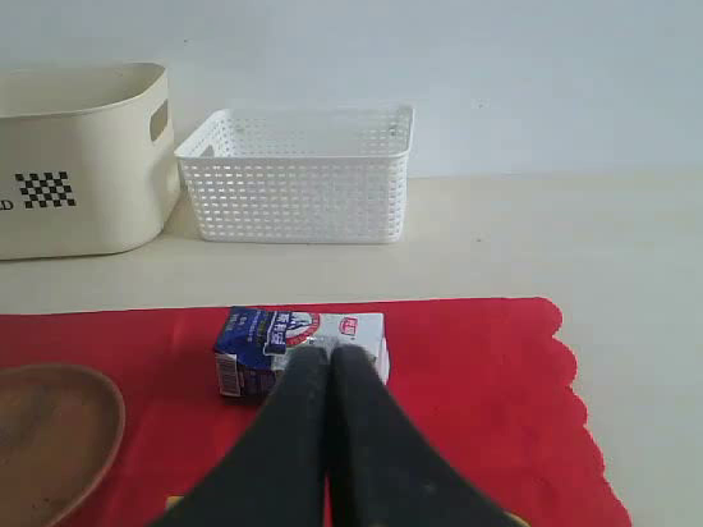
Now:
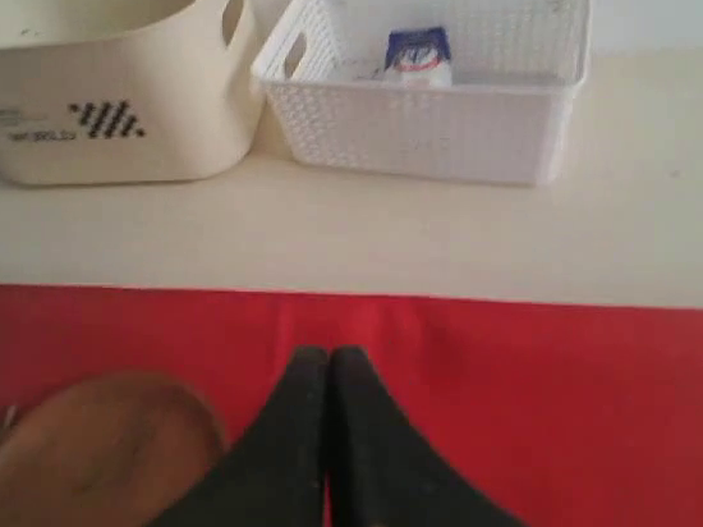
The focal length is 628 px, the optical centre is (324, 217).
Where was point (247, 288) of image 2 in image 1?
[153, 315]
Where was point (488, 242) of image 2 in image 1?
[351, 278]
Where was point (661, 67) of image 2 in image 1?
[476, 182]
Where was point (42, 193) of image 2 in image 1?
out of view
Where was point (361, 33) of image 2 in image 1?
[257, 155]
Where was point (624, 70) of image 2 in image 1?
[451, 184]
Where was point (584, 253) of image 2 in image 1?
[421, 280]
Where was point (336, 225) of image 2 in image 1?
[232, 275]
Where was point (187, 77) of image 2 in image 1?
[118, 151]
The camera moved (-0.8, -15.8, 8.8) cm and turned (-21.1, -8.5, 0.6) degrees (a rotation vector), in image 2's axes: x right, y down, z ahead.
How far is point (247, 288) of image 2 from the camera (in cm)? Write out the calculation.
In image 1: (153, 315)
Lens distortion: small
Corrected for the turn = (153, 315) rotated by (21.1, 8.5, -0.6) degrees = (249, 82)
Parallax in y = 82 - 288 = -206 px
Pixels from centre = 82 - 217 = -135 px
Depth = (focal length * move down - pixels from centre * move ahead) / parallax = (628 * (-15.8) - (-135) * 8.8) / (-206) = (-9922.4 - (-1188)) / (-206) = -8734.4 / (-206) = 42.4 cm
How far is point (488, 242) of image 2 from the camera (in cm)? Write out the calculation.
In image 1: (351, 278)
Lens distortion: small
Corrected for the turn = (351, 278) rotated by (21.1, 8.5, -0.6) degrees = (449, 40)
Parallax in y = 40 - 242 = -202 px
Pixels from centre = 40 - 217 = -177 px
Depth = (focal length * move down - pixels from centre * move ahead) / parallax = (628 * (-15.8) - (-177) * 8.8) / (-202) = (-9922.4 - (-1557.6)) / (-202) = -8364.8 / (-202) = 41.4 cm
